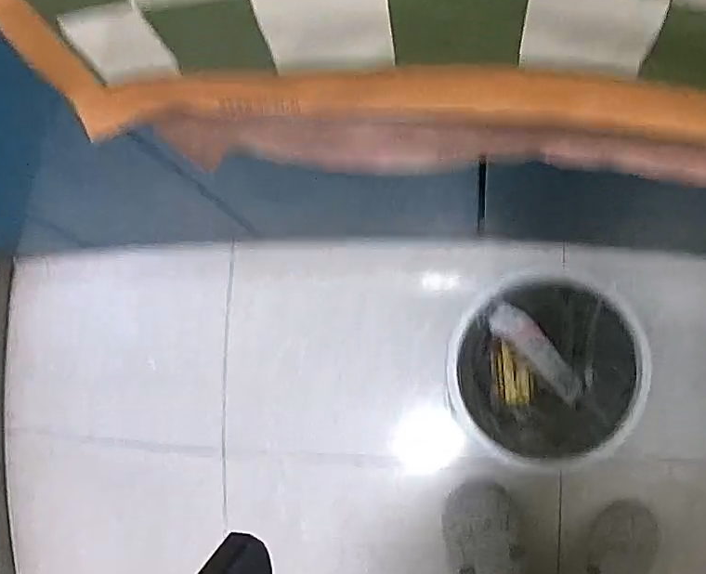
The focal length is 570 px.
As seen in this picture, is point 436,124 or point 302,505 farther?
point 302,505

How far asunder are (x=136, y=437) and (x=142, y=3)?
0.902 metres

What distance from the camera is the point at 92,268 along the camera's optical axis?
1113 mm

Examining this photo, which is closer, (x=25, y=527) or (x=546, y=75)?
(x=546, y=75)

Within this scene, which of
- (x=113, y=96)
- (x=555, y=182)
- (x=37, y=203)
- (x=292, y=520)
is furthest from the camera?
(x=292, y=520)

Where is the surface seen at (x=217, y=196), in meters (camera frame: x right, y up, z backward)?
(-0.174, 0.116, -0.706)

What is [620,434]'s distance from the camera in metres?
0.603

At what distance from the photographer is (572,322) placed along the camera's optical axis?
2.380 ft

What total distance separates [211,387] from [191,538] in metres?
0.282

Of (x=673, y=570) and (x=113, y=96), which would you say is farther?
(x=673, y=570)

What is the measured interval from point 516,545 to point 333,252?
576 mm

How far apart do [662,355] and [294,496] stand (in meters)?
0.679

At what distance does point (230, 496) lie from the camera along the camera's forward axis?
96.0cm

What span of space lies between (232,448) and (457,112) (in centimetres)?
78.2

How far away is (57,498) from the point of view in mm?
1043

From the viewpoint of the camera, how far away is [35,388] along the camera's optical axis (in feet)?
3.612

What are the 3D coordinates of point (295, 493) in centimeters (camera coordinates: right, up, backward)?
(-10.9, -34.8, -93.5)

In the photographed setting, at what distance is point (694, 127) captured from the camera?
32.1 cm

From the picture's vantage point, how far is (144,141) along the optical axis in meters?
0.522

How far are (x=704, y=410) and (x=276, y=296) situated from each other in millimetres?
776

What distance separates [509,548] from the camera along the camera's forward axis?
2.523 ft

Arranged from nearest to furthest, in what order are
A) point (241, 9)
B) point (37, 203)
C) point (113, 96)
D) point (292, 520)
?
point (241, 9)
point (113, 96)
point (37, 203)
point (292, 520)

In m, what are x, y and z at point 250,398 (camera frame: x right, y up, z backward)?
(-0.186, -0.190, -0.985)
